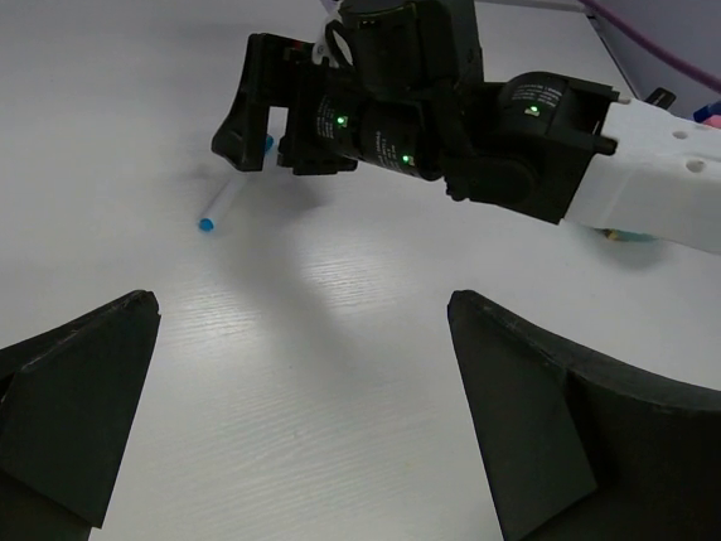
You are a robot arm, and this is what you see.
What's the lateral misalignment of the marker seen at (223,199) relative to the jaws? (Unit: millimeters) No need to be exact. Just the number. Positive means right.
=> -79
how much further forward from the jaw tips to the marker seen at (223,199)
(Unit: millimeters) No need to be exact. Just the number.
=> 224
